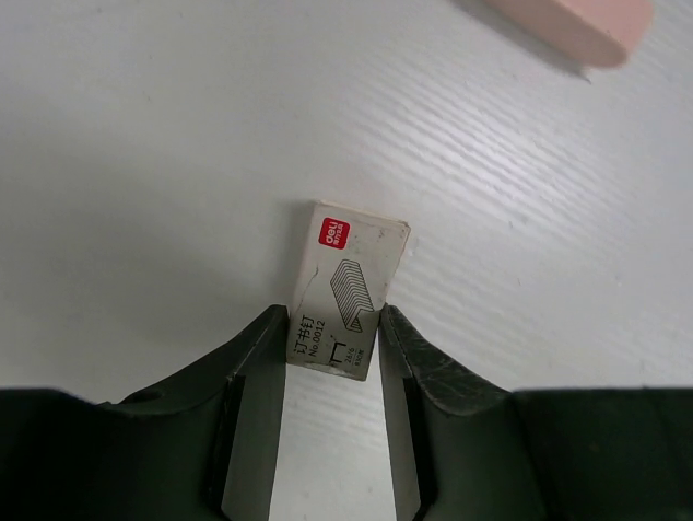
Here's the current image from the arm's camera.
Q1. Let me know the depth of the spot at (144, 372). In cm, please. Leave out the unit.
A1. 15.6

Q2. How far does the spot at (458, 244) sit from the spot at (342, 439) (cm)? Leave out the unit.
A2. 9.0

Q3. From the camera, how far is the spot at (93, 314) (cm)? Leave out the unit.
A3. 15.1

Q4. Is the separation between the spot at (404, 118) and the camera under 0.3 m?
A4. Yes

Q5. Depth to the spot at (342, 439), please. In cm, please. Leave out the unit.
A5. 17.1

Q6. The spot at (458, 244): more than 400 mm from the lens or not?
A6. No

